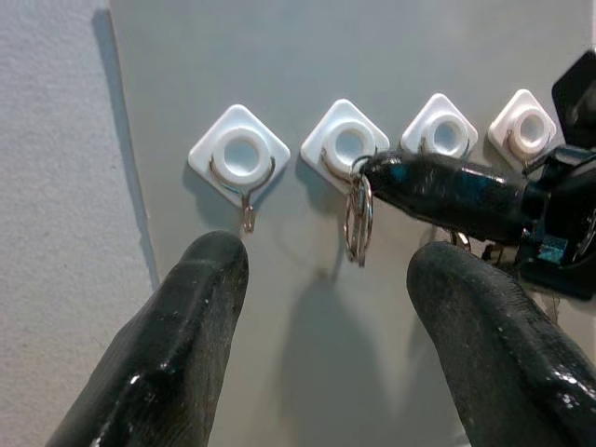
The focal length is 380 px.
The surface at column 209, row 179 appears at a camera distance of 17.9 centimeters.
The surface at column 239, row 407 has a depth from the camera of 20.2 centimeters.
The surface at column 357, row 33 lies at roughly 19.1 centimeters from the camera.
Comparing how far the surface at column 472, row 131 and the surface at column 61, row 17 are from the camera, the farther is the surface at column 472, row 131.
